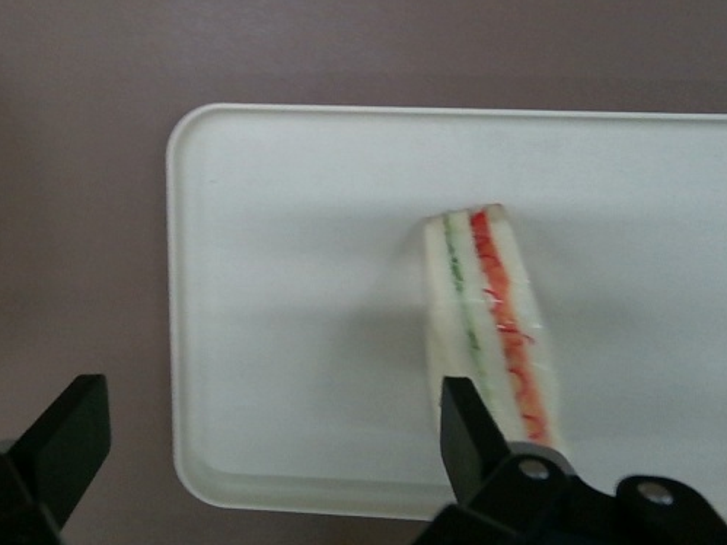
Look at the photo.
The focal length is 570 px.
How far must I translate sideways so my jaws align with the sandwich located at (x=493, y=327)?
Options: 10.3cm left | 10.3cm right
10.3cm right
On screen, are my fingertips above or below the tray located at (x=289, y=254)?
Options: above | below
below
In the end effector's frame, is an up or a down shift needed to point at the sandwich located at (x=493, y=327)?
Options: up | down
down
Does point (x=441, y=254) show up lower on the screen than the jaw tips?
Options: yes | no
no
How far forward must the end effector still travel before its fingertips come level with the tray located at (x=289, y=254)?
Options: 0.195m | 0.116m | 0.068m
0.195m
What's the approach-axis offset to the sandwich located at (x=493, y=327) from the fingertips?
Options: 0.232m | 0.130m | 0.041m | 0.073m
0.130m
